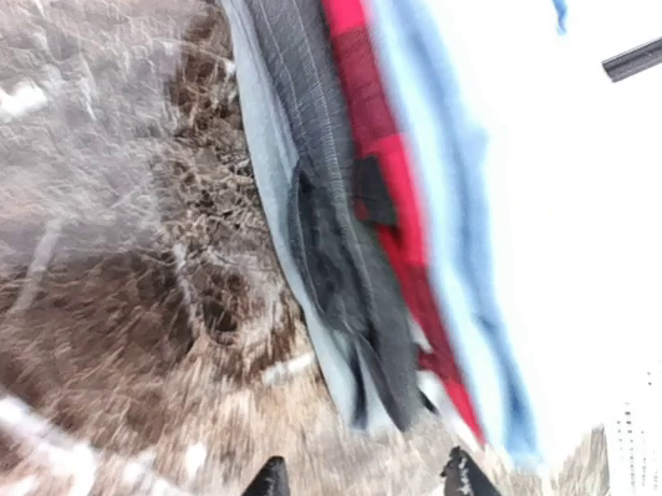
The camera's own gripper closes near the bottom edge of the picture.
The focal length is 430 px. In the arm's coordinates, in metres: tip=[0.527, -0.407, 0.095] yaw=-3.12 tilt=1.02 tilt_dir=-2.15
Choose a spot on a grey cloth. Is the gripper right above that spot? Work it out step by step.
Grey cloth: pixel (349, 276)
Going straight down, the gripper lands at: (238, 445)
Offset right in the image: about 0.011 m
Offset up in the image: about 0.056 m
Image right, in the arm's axes = (cos(yaw), sin(yaw)) = (cos(-3.12), sin(-3.12)) = (-1.000, -0.022)
Image up, in the arm's axes = (-sin(yaw), cos(yaw)) = (0.022, -1.000)
Move = offset right * image right + offset up * image up = 0.011 * (-1.000, -0.022) + 0.056 * (0.022, -1.000) = (-0.010, -0.056) m
Target = tip + move = (0.527, -0.407) + (-0.010, -0.056) = (0.517, -0.463) m
Length of the move = sqrt((-0.010)^2 + (-0.056)^2) = 0.057 m
Lined up (within 0.02 m)? 0.057 >= 0.02, so no
